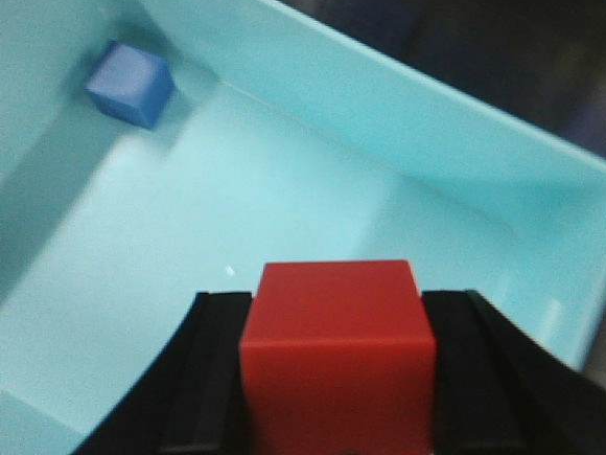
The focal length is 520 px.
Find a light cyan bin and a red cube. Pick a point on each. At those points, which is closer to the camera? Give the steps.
Light cyan bin: at (298, 145), depth: about 34.0 cm
Red cube: at (338, 347), depth: about 8.9 cm
Depths: 8.9 < 34.0
Closer to the camera: red cube
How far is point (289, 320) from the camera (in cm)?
9.5
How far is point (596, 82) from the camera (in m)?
0.391
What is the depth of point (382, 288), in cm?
10.6
